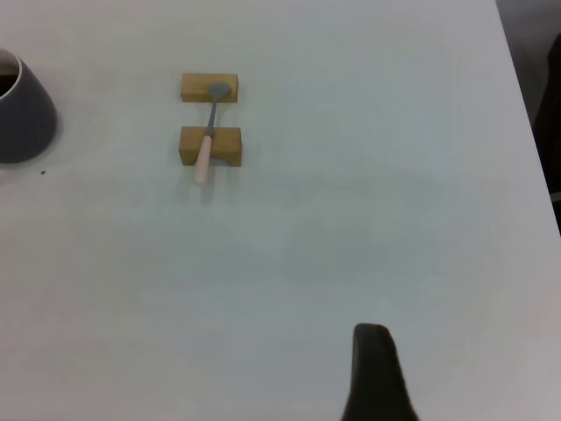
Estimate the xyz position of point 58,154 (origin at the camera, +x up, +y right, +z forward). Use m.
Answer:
(0.062, -0.225, 0.556)

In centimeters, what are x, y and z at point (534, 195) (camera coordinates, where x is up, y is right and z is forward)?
(2.0, 26.5, 55.2)

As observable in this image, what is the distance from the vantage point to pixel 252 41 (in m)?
0.644

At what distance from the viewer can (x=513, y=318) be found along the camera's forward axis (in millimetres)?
487

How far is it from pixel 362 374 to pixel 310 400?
36.8cm

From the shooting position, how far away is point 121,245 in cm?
50.9

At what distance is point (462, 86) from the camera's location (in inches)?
24.42

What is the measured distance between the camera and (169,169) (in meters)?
0.552

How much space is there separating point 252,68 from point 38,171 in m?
0.260

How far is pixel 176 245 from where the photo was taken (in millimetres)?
511

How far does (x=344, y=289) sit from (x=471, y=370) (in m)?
0.126

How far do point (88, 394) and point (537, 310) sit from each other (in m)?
0.401

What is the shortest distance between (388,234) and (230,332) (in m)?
0.181

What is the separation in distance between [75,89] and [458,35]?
18.05 inches

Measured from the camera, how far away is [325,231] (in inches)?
20.60

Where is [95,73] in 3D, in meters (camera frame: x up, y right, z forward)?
(0.161, -0.205, 0.611)

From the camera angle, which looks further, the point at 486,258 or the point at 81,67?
the point at 81,67

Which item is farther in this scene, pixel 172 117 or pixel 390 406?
pixel 172 117

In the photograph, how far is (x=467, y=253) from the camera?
517 millimetres

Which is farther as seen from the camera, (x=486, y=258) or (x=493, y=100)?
(x=493, y=100)

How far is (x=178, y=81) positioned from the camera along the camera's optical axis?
2.001 ft

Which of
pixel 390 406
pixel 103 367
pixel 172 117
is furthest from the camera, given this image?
pixel 172 117

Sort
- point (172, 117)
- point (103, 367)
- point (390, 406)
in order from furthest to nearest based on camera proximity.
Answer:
point (172, 117), point (103, 367), point (390, 406)
